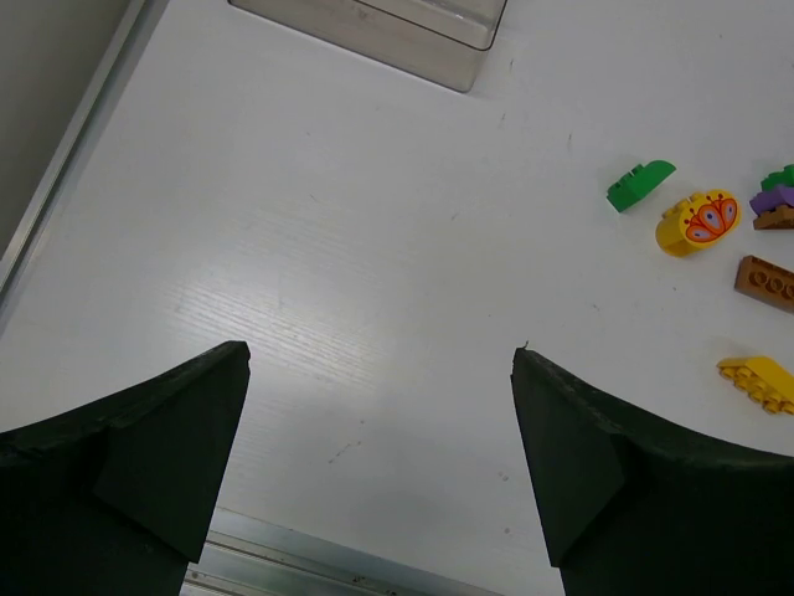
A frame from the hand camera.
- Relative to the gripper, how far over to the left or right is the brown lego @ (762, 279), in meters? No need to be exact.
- Right 0.33 meters.
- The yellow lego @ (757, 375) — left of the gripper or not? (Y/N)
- N.
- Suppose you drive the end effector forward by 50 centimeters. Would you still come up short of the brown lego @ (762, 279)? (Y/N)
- N.
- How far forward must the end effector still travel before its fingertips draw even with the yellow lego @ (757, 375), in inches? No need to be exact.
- 5 inches.
